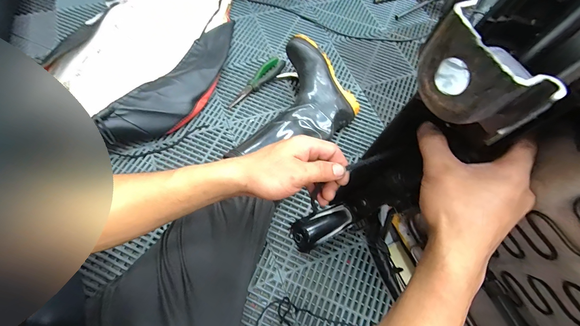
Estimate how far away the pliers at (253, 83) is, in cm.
75.1
